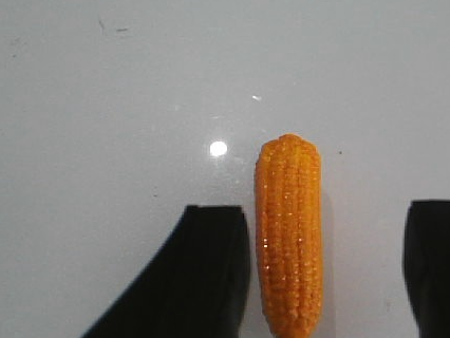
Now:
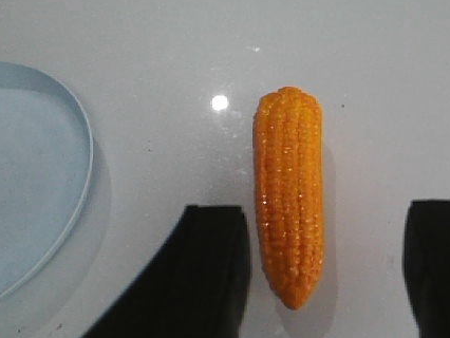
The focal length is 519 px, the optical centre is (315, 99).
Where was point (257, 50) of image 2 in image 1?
[258, 99]
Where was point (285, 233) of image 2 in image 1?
[285, 276]
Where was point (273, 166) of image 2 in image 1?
[273, 210]
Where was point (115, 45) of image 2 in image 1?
[125, 95]
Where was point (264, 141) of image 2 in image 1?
[265, 186]
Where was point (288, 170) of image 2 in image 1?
[288, 214]
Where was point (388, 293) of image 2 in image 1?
[384, 335]
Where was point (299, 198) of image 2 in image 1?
[298, 241]
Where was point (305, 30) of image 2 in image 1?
[305, 80]
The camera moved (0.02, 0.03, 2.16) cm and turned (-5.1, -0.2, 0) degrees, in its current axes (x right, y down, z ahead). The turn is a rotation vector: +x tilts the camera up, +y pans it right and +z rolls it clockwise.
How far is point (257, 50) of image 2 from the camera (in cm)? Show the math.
In image 1: (258, 99)
Lens distortion: small
With the camera's turn undone = (258, 99) rotated by (5.1, 0.2, 0) degrees = (260, 53)
Shift in x = 260 − 257 = 3 px, too small to triangulate
Depth by eye ≈ 41.0 cm
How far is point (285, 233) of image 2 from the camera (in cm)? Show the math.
In image 1: (285, 276)
Lens distortion: small
With the camera's turn undone = (285, 276) rotated by (5.1, 0.2, 0) degrees = (288, 226)
Shift in y = 226 − 233 = -7 px, too small to triangulate
Depth by eye ≈ 29.5 cm
